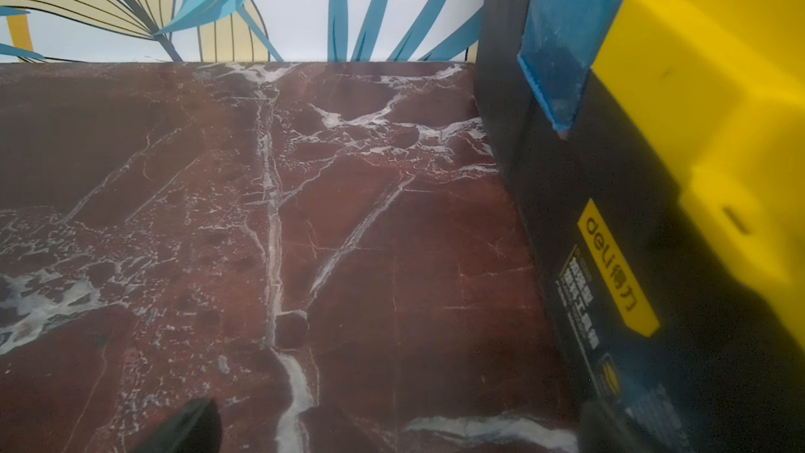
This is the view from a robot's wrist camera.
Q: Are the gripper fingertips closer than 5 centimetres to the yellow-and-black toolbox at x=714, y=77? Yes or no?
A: No.
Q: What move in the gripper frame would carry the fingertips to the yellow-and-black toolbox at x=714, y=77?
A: Right by 7.1 centimetres, then up by 7.2 centimetres, then forward by 2.6 centimetres.
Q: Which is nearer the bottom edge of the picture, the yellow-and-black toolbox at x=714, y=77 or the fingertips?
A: The fingertips.
